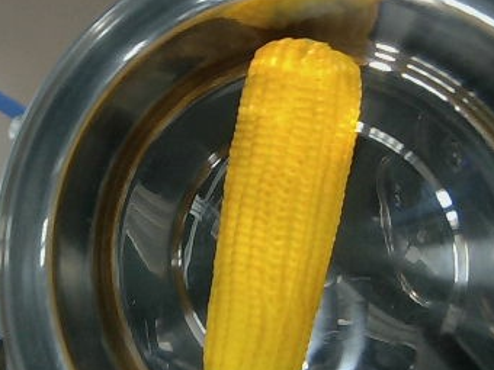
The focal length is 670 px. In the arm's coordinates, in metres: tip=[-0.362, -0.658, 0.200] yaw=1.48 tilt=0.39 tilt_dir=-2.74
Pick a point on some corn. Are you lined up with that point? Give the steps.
Corn: pixel (300, 102)
Going straight down, the gripper lands at: (239, 320)
Gap right in the image ~ 0.028 m
Gap up in the image ~ 0.086 m
Image right, in the arm's axes = (cos(yaw), sin(yaw)) = (cos(1.48), sin(1.48)) = (0.091, 0.996)
Image up, in the arm's axes = (-sin(yaw), cos(yaw)) = (-0.996, 0.091)
Move = gap right * image right + gap up * image up = 0.028 * (0.091, 0.996) + 0.086 * (-0.996, 0.091) = (-0.083, 0.036) m
Target = tip + move = (-0.362, -0.658) + (-0.083, 0.036) = (-0.445, -0.622) m
Length of the move = sqrt((-0.083)**2 + 0.036**2) = 0.090 m
Lined up (within 0.02 m)? 0.090 >= 0.02, so no
